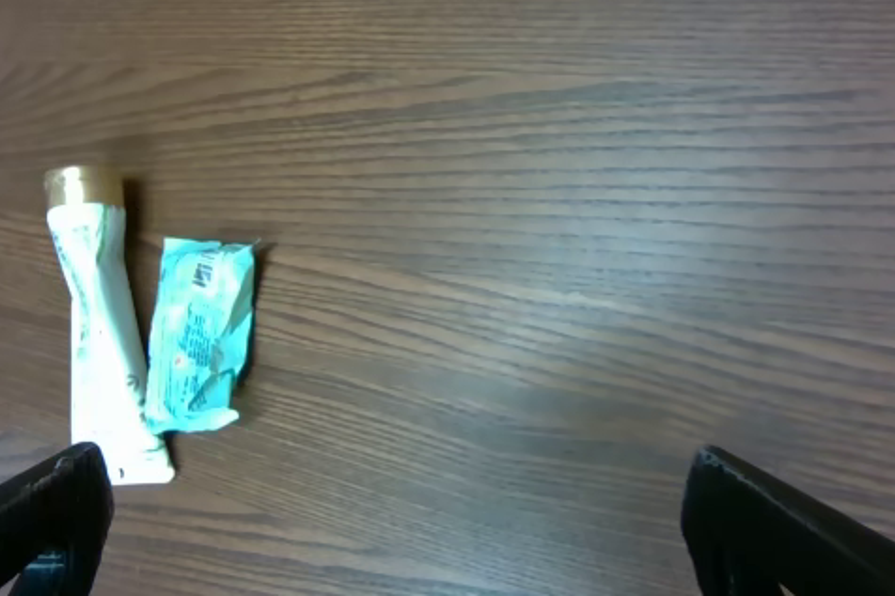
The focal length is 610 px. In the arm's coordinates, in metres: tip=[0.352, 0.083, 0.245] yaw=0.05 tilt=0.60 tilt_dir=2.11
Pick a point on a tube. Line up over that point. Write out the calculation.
Tube: at (98, 343)
Going straight down, the gripper lands at: (535, 360)
Gap right in the image ≈ -0.269 m
Gap up in the image ≈ 0.003 m
Image right, in the arm's axes = (cos(yaw), sin(yaw)) = (cos(0.05), sin(0.05)) = (0.999, 0.050)
Image up, in the arm's axes = (-sin(yaw), cos(yaw)) = (-0.050, 0.999)
Move = gap right × image right + gap up × image up = -0.269 × (0.999, 0.050) + 0.003 × (-0.050, 0.999) = (-0.269, -0.010) m
Target = tip + move = (0.352, 0.083) + (-0.269, -0.010) = (0.083, 0.073) m
Distance to move = √((-0.269)² + (-0.010)²) = 0.269 m
Lined up to begin with (within 0.02 m)? 0.269 ≥ 0.02, so no
